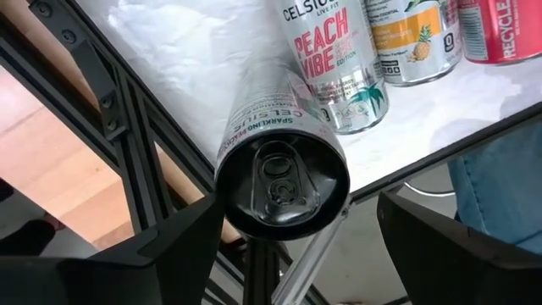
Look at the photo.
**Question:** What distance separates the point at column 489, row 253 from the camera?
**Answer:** Roughly 0.060 metres

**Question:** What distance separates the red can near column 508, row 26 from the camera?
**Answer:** Roughly 0.181 metres

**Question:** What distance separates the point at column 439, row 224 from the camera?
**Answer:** Roughly 0.076 metres

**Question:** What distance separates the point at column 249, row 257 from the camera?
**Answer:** Roughly 0.317 metres

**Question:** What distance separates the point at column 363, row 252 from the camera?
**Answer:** Roughly 1.316 metres

